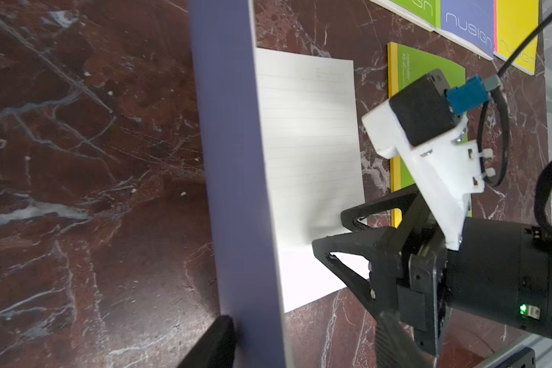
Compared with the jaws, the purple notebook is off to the right.
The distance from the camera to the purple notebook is 37.1 cm.
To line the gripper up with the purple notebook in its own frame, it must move 11.5 cm up.
